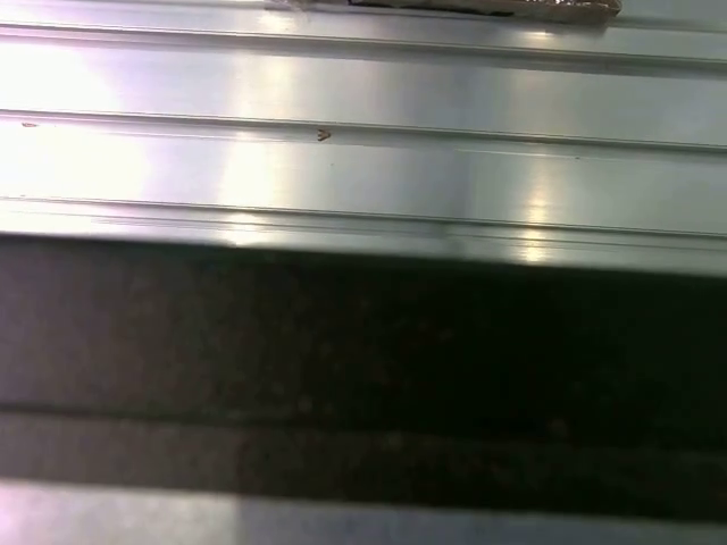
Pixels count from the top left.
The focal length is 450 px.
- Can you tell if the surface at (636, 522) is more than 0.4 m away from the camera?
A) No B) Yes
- A
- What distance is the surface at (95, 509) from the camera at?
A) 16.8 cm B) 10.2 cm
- A
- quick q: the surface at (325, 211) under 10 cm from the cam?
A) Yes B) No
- B
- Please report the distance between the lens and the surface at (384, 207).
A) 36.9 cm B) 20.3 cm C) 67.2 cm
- B
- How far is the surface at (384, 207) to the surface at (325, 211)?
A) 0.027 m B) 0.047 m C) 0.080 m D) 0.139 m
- A
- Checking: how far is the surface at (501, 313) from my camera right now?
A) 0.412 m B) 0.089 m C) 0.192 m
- C
